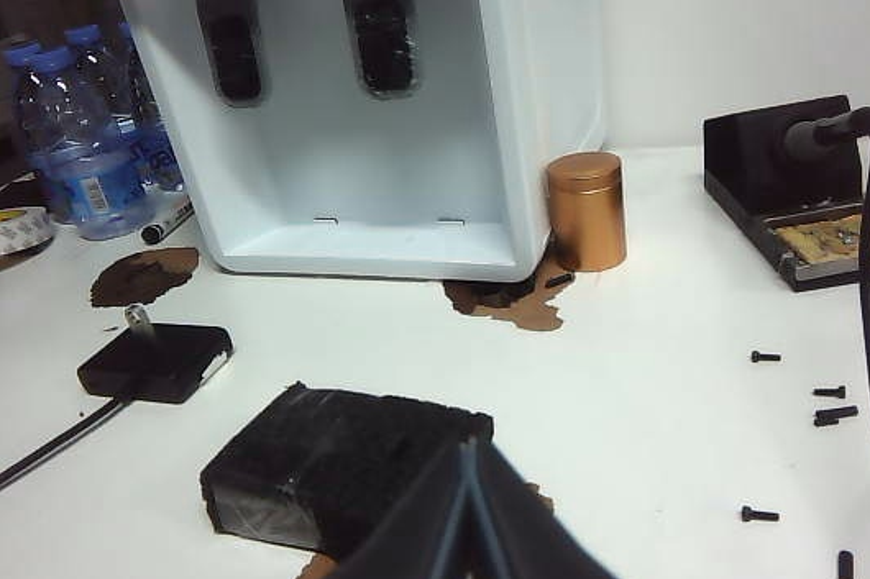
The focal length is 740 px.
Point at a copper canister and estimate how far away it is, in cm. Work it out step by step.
Pixel: (585, 194)
Edges: (582, 152), (590, 269)
Size in pixels = sqrt((590 - 582)**2 + (269 - 152)**2) = 117 px
True size ~ 7.3 cm
Distance from the camera = focal length * true size / size in pixels = 740 * 7.3 / 117 = 46.2 cm
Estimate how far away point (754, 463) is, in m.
0.317
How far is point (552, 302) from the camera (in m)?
0.445
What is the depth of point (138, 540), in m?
0.334
